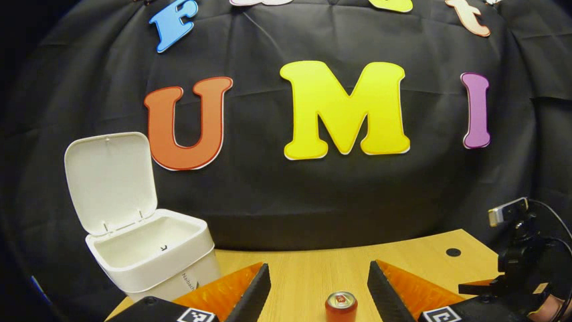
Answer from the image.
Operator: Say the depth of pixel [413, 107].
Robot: approx. 49.7 cm
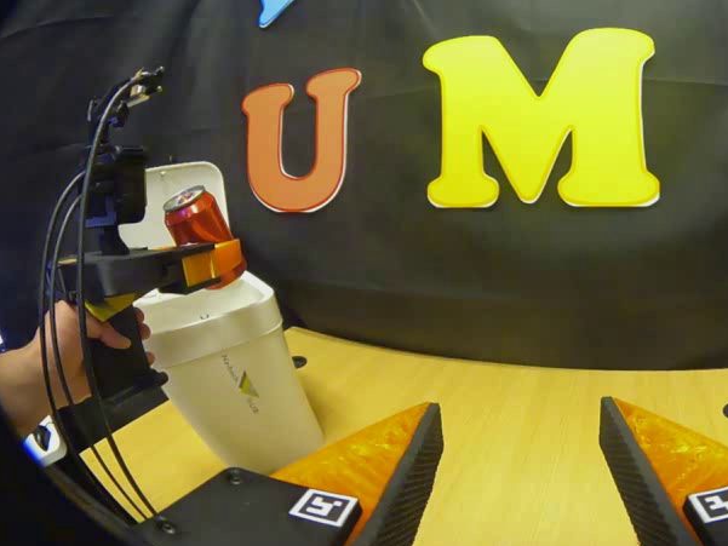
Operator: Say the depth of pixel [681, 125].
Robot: approx. 35.8 cm
